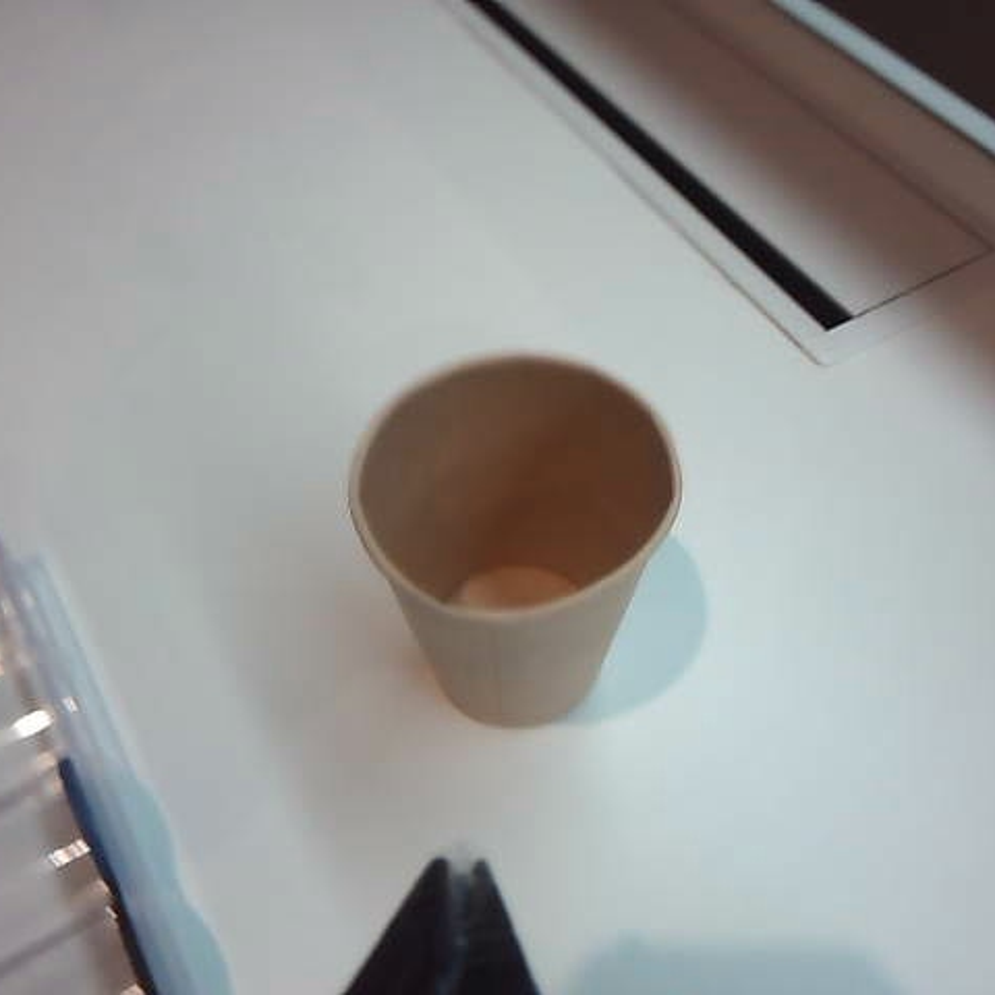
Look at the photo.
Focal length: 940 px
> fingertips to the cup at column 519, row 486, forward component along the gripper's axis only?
about 166 mm
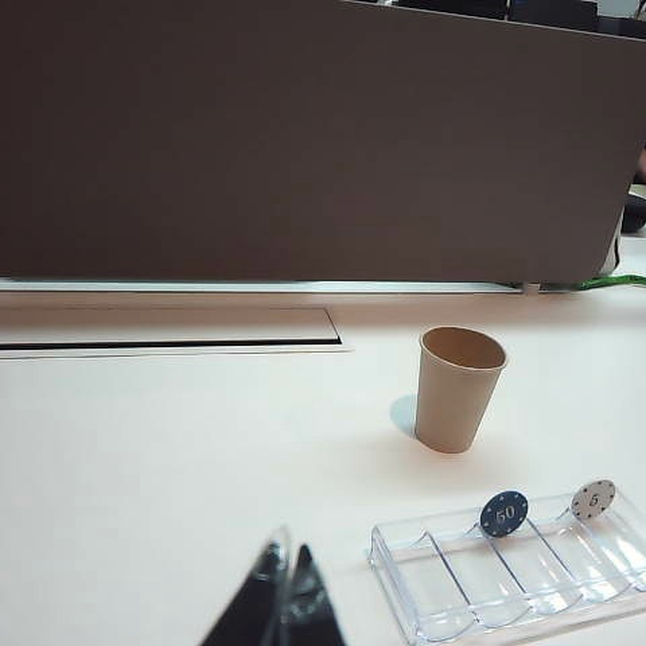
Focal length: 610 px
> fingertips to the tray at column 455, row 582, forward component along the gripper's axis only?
about 206 mm
